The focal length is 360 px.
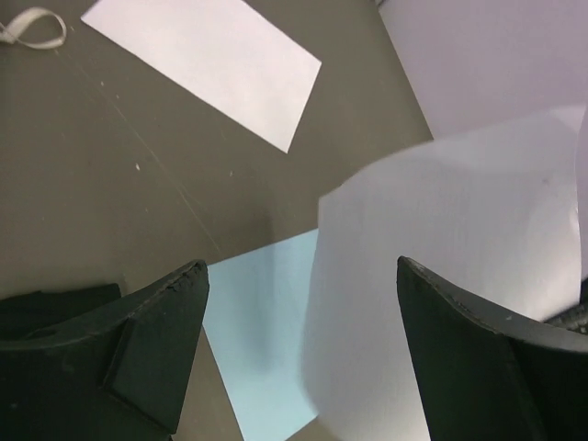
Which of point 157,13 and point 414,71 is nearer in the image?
point 157,13

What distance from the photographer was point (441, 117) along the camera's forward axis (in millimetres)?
750

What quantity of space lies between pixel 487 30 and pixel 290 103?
400mm

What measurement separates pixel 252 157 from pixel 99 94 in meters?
0.194

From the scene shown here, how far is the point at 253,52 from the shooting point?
0.548 metres

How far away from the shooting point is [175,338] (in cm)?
11.1

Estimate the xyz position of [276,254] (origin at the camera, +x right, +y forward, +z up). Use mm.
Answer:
(-30, 472, -43)

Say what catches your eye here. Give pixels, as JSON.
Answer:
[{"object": "sheet", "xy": [478, 220]}]

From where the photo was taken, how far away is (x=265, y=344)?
0.429m

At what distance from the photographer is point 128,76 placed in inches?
16.96

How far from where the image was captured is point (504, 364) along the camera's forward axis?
69 millimetres

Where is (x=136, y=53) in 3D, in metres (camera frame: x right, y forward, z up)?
(-0.203, 0.444, 0.209)

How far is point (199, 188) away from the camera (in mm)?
440

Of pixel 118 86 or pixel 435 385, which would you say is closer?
pixel 435 385

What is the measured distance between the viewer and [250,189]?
47.9cm

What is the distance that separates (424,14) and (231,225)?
615 millimetres

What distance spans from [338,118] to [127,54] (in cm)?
32.9

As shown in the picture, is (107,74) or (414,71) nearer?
(107,74)
